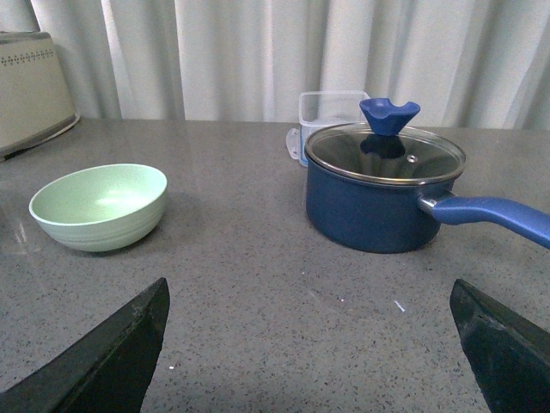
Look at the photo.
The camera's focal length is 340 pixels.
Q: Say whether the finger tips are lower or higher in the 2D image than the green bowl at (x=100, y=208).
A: lower
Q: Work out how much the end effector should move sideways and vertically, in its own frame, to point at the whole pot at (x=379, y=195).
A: right by 8.9 cm, down by 7.9 cm
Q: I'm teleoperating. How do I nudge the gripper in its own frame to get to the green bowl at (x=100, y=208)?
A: left by 22.2 cm, down by 13.6 cm, forward by 28.3 cm
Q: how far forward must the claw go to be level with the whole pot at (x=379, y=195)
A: about 21.1 cm
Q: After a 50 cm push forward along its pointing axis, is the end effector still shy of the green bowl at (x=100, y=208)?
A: no
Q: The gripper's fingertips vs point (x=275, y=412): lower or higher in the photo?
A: higher
